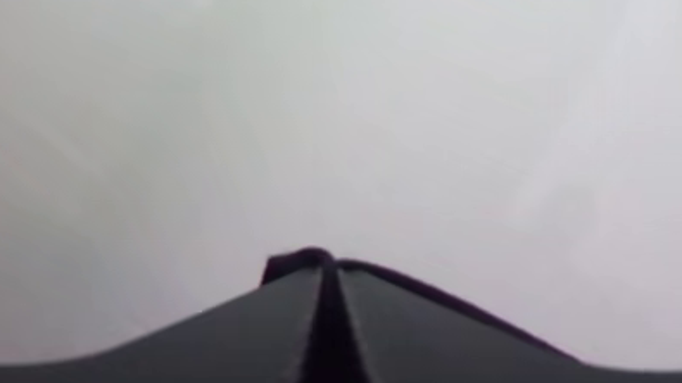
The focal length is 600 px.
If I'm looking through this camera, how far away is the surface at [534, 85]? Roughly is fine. 70 cm
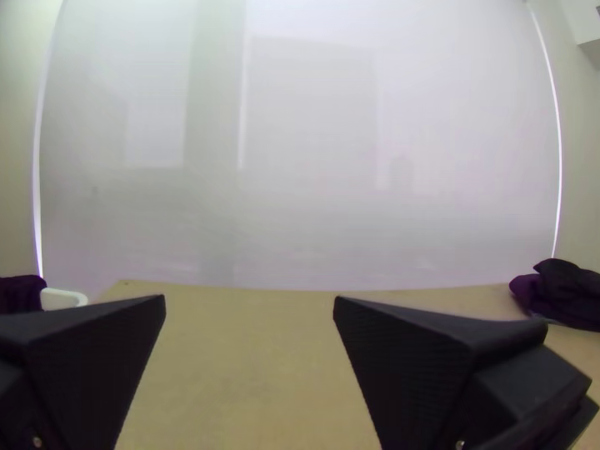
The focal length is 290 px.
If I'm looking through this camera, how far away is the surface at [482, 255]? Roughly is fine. 79 cm
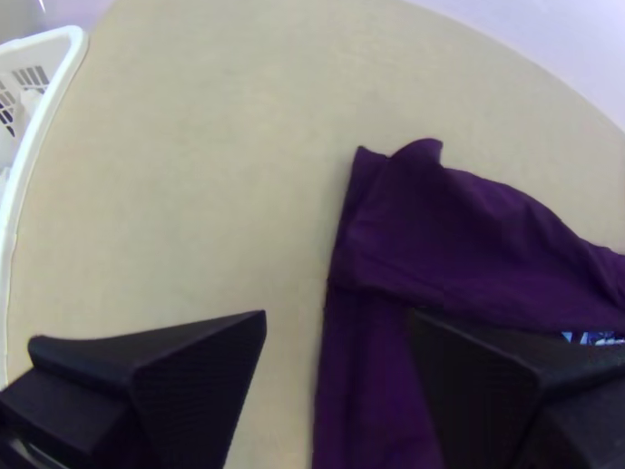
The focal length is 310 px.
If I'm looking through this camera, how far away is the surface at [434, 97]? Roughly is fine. 27 cm
